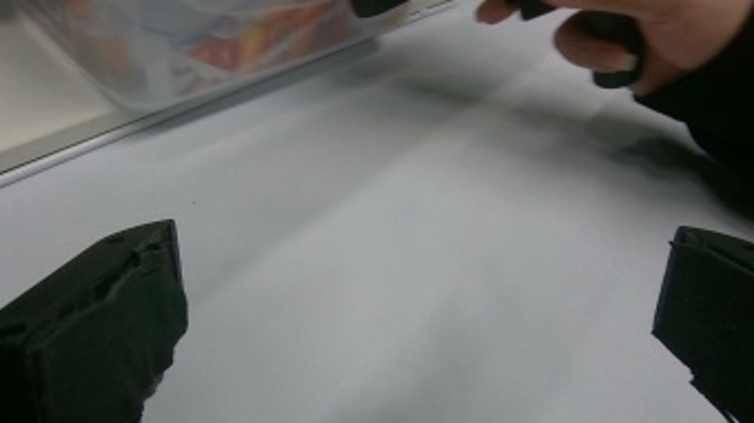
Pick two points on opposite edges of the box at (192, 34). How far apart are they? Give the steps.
Actual span ≈ 16.4 cm
Edge pixels: (49, 34), (378, 34)
Span in pixels = 378 - 49 = 329 px
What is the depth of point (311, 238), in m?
0.193
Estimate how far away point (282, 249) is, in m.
0.187
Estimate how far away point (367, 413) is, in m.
0.153
